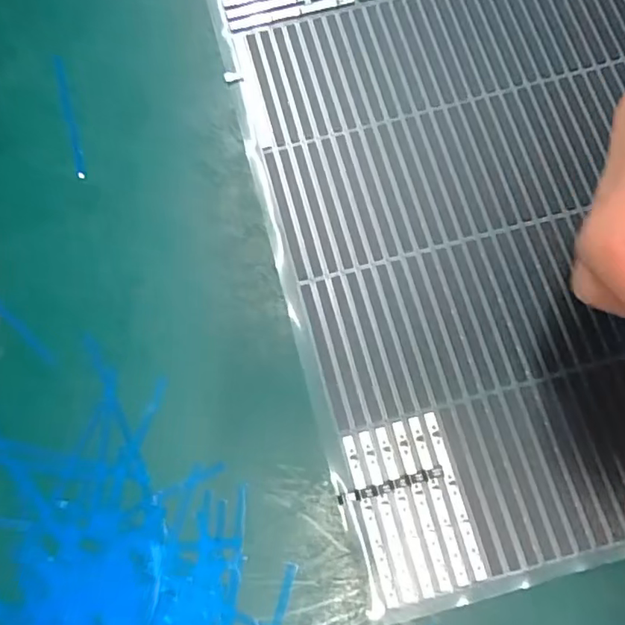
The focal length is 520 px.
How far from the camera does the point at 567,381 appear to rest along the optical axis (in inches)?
7.98

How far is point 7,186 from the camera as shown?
23.0cm

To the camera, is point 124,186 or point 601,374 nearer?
point 601,374

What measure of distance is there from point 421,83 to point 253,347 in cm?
14.3

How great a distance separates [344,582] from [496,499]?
0.208ft

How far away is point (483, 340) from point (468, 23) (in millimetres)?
152

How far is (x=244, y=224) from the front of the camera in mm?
224

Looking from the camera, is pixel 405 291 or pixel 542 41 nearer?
pixel 405 291

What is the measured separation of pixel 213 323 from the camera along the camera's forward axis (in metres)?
0.213

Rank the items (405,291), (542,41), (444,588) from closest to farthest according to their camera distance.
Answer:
(444,588)
(405,291)
(542,41)

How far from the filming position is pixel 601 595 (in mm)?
182

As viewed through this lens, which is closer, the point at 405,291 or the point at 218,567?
the point at 218,567

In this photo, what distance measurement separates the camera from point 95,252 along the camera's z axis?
22.1 cm

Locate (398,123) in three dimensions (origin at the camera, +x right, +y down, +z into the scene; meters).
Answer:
(0.039, -0.085, 0.234)

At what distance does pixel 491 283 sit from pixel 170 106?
16.2cm

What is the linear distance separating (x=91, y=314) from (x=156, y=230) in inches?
1.74

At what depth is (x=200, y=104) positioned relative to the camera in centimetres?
23.7

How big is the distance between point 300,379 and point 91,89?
0.536ft

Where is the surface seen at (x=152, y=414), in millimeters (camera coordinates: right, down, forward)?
(-62, 40, 202)

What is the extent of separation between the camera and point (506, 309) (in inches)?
8.32

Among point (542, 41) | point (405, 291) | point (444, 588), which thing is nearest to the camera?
point (444, 588)

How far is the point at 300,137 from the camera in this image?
0.766 ft

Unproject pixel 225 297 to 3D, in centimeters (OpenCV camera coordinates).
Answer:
(-3.6, -0.6, 21.6)
